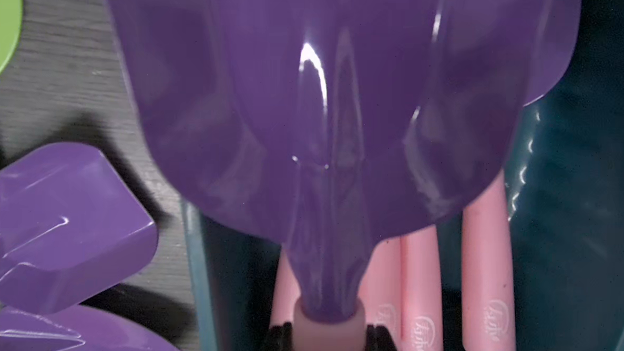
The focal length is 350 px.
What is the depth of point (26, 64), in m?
0.14
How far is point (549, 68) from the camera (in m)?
0.14
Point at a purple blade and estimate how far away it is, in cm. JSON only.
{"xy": [47, 233], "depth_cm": 16.6}
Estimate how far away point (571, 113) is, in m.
0.16
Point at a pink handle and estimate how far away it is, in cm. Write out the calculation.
Position in the image: (489, 287)
Edges: (462, 271), (512, 269)
Span in pixels = sqrt((512 - 462)^2 + (271 - 269)^2) = 50 px
Real span: about 2.2 cm
Distance from the camera = focal length * real span / span in pixels = 350 * 2.2 / 50 = 15.4 cm
